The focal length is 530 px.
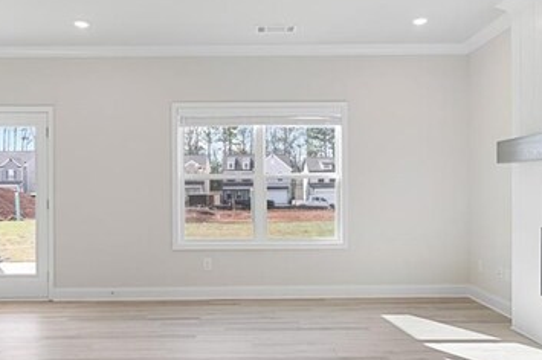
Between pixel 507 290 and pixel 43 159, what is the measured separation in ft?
15.8

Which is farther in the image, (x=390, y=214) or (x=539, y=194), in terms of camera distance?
(x=390, y=214)

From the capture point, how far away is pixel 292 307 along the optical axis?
17.3ft

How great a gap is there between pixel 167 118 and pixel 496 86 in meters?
3.32

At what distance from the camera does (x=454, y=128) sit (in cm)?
581

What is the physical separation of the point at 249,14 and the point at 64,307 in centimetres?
339

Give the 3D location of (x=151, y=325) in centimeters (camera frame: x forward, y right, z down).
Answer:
(460, -104, 127)

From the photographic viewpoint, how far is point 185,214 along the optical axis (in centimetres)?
578

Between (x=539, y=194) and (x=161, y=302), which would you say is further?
(x=161, y=302)

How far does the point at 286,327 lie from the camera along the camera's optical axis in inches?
179

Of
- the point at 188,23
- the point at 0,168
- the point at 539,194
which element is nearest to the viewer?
the point at 539,194

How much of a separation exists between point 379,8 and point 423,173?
199 centimetres

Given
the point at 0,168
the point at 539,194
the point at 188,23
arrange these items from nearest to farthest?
1. the point at 539,194
2. the point at 188,23
3. the point at 0,168

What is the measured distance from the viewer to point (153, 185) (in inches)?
224

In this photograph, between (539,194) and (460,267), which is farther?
(460,267)

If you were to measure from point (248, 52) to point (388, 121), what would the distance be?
5.50 feet

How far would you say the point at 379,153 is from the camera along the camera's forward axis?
228 inches

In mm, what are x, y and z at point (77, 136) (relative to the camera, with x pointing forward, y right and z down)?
(5669, -2077, -464)

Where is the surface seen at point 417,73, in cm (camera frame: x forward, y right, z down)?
(582, 157, -114)

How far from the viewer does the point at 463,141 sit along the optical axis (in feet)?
19.1

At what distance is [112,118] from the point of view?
5699mm

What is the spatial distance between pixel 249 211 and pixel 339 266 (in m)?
1.14

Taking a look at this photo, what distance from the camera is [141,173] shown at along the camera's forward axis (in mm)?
5689
